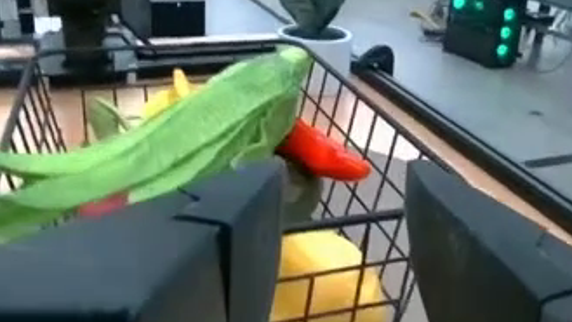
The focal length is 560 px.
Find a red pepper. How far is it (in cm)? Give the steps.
Location: (324, 154)
Opposite edges: (314, 176), (336, 139)
Size in the image = √((336 - 314)² + (176 - 139)²) = 43 px
Real size ≈ 3.1 cm
Depth = focal length × real size / size in the image = 560 × 3.1 / 43 = 40.4 cm
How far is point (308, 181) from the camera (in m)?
0.391
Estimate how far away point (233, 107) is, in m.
0.348
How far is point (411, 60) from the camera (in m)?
4.910
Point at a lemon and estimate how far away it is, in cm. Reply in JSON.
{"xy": [315, 281], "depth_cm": 29.3}
